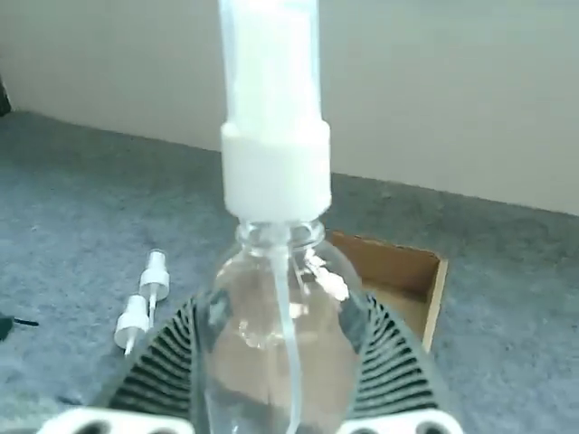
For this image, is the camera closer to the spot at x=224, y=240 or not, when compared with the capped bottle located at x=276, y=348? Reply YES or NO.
NO

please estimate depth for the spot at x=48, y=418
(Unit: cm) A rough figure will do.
about 25 centimetres

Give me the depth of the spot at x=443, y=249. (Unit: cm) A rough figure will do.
about 38 centimetres

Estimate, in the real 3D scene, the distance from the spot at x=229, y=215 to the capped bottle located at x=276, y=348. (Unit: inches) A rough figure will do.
about 13 inches

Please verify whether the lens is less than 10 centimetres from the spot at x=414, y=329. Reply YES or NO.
NO

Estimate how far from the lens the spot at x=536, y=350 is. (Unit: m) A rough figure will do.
about 0.29 metres

